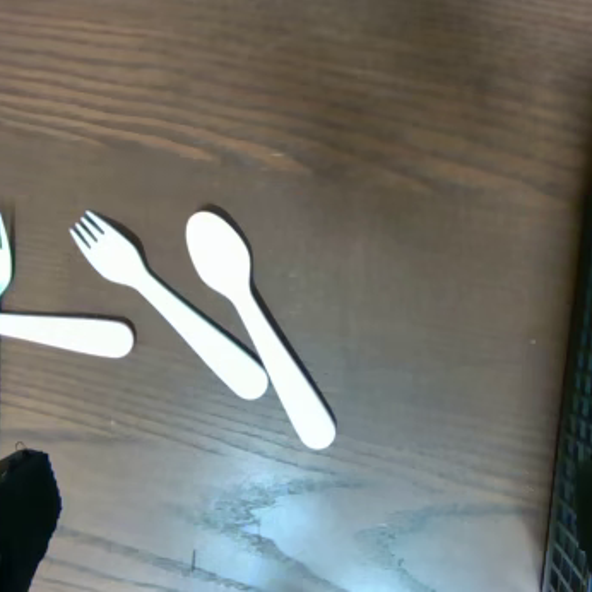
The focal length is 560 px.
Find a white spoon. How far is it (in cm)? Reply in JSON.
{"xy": [218, 248], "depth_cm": 34.5}
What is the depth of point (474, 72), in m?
0.35
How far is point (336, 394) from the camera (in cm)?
34.1
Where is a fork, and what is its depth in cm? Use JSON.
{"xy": [115, 257], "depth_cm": 34.8}
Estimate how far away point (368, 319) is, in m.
0.34
